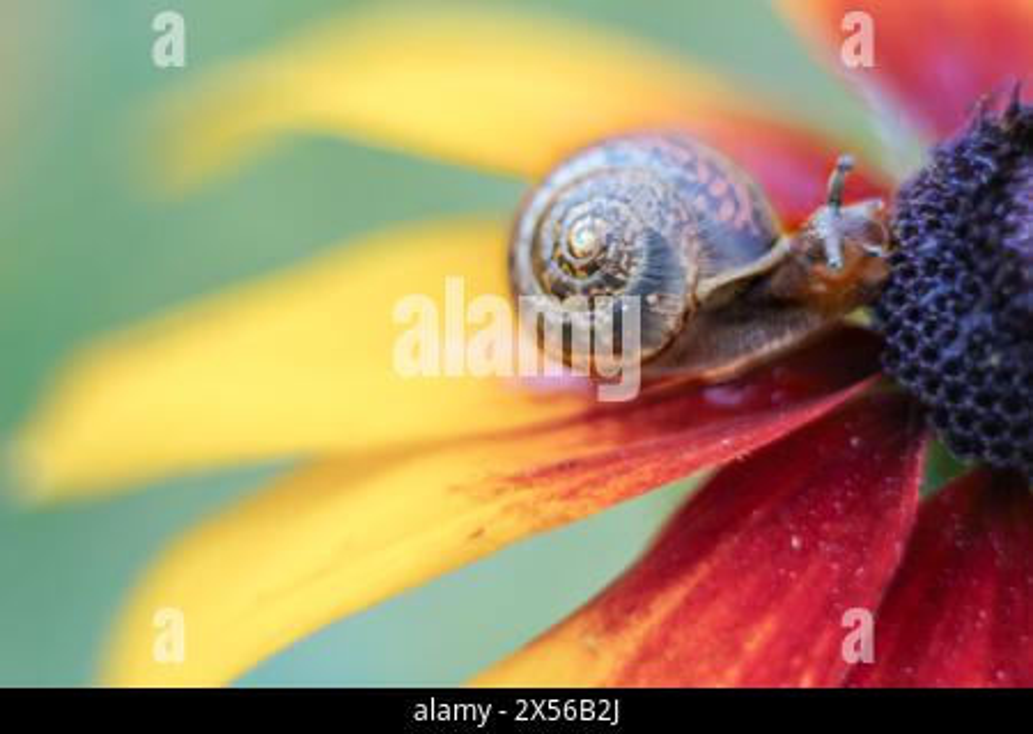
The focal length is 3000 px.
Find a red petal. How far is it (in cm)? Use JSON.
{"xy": [756, 567], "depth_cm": 13.4}
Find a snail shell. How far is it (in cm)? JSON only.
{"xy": [634, 237], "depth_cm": 13.6}
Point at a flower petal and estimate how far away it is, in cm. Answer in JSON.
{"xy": [444, 510], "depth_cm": 13.8}
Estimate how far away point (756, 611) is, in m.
0.132
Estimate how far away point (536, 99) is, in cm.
16.5
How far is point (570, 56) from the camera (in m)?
0.172
